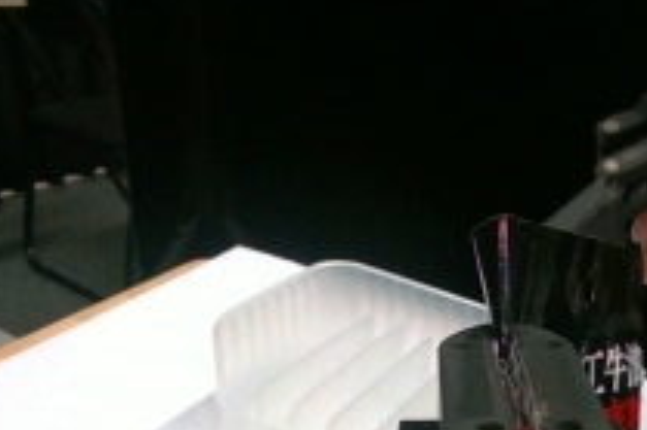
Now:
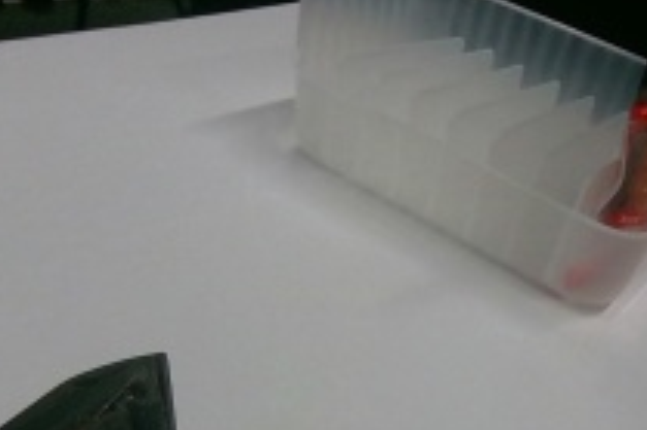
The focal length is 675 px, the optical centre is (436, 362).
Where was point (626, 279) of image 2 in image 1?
out of view
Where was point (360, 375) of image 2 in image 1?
out of view
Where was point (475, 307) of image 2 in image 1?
out of view
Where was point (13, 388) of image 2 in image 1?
out of view
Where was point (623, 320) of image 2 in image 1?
out of view
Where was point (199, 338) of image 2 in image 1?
out of view
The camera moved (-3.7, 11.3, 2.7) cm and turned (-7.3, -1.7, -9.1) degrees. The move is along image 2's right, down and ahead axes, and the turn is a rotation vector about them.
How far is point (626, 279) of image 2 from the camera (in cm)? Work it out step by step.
In image 1: out of view, so can't triangulate
Depth ~ 33.5 cm
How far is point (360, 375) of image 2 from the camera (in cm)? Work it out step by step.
In image 1: out of view, so can't triangulate
Depth ~ 27.3 cm
